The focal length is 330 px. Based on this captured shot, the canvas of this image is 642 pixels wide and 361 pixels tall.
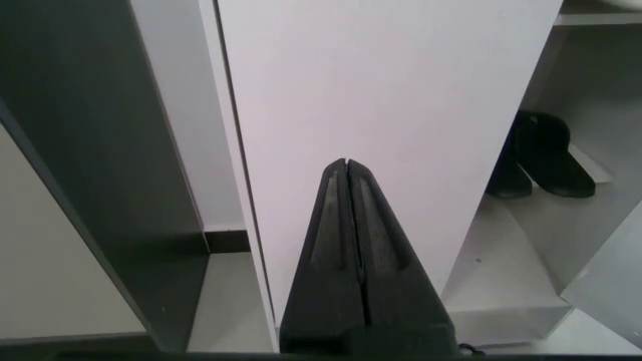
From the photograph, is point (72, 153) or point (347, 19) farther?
point (72, 153)

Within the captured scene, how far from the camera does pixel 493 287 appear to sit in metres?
0.519

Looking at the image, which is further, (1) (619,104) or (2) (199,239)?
(2) (199,239)

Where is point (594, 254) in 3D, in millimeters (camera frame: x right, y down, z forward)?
(365, 92, 436)

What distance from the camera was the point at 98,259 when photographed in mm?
360

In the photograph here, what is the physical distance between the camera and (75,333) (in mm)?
449

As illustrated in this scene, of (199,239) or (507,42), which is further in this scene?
(199,239)

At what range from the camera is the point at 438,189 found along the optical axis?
12.49 inches

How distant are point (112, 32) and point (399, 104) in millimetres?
358

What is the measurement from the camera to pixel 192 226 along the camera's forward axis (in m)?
0.633

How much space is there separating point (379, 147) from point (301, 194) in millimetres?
85

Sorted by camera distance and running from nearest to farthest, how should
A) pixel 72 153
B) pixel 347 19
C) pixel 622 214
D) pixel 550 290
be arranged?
pixel 347 19, pixel 72 153, pixel 622 214, pixel 550 290

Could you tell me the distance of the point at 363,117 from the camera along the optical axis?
26.5 centimetres

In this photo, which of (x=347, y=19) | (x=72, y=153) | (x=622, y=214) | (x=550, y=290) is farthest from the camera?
(x=550, y=290)

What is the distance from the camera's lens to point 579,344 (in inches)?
22.39

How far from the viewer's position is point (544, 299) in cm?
50.1

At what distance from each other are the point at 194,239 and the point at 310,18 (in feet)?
1.732

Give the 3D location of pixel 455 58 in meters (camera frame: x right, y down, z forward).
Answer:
(0.098, -0.092, 0.238)

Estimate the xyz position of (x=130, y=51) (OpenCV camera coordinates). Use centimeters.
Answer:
(-25.0, -17.6, 43.0)

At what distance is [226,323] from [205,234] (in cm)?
19.1

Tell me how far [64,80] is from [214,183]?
32.9 centimetres

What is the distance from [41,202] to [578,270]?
2.145 ft

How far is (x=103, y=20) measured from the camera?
0.373 metres
